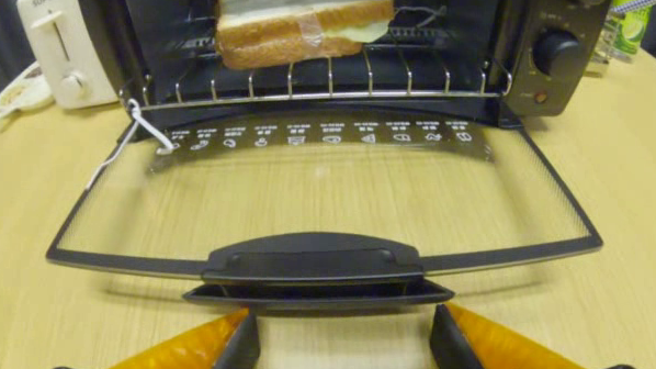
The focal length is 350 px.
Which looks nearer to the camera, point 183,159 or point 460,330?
point 460,330

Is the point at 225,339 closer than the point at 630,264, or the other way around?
the point at 225,339

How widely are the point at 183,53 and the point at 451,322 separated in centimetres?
28.9

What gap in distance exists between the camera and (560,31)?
0.565 feet

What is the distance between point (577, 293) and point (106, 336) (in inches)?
10.18

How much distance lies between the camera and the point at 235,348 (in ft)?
0.374

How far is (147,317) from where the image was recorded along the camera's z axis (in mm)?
154

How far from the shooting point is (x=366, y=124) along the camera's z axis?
0.250m

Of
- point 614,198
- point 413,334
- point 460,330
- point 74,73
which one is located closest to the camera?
point 460,330

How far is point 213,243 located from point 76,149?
0.196 metres

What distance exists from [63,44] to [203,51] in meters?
0.151

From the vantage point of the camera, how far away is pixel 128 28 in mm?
192

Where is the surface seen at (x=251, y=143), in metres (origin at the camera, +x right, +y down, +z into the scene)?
(-0.053, -0.033, 0.242)

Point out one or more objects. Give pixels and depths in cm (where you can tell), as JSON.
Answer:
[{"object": "wire rack", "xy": [315, 79]}, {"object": "door handle", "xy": [315, 260]}, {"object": "small bottle", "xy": [632, 21]}, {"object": "black toaster oven", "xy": [562, 13], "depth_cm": 16.1}, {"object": "white pop-up toaster", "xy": [65, 41], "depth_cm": 23.4}, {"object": "white string", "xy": [139, 121]}]

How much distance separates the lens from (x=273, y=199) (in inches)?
8.20

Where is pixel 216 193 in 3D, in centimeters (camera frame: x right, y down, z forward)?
(-7.0, 0.7, 21.3)

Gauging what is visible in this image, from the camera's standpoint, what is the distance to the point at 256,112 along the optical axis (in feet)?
0.814

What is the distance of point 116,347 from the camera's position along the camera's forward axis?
0.138m
